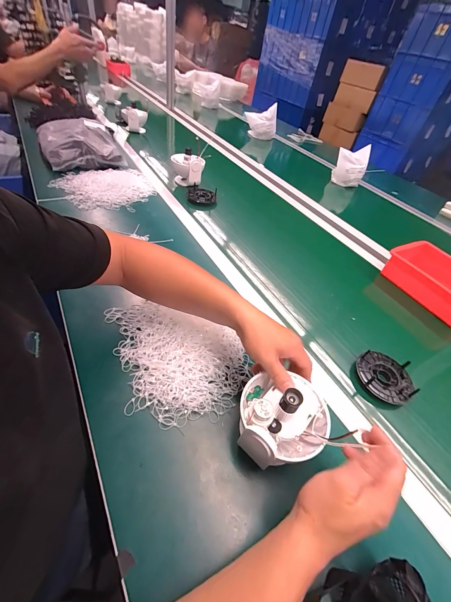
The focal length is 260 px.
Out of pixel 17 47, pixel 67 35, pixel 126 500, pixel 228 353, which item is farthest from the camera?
pixel 17 47

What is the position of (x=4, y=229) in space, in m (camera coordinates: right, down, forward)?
(-0.208, -0.067, 0.246)

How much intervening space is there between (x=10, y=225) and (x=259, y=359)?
0.32 m

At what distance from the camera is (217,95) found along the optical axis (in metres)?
1.85

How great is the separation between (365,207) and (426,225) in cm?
27.0

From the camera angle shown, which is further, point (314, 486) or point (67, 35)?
point (67, 35)

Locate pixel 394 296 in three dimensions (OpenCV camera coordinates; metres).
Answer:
(0.465, -0.011, 0.720)

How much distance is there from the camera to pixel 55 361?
1.059 feet

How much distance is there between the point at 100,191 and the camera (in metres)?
0.79

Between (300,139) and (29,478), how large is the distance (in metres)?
1.91

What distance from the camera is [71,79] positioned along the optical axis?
4.000ft

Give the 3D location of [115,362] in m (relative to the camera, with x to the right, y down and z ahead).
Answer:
(-0.183, 0.103, 0.435)

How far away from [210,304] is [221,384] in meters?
0.14

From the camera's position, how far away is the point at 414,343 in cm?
69.9

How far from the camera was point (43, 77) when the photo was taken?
3.977 ft

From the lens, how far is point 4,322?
0.834 ft

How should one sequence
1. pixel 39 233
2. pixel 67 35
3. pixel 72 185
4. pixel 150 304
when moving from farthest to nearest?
1. pixel 67 35
2. pixel 72 185
3. pixel 150 304
4. pixel 39 233

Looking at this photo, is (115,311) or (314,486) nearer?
(314,486)

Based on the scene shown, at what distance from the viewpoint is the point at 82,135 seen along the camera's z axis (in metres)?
0.89

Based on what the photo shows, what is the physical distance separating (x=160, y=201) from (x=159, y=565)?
0.82m

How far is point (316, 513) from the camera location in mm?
247

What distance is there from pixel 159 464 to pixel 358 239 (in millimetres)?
835

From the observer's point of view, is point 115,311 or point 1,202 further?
point 115,311
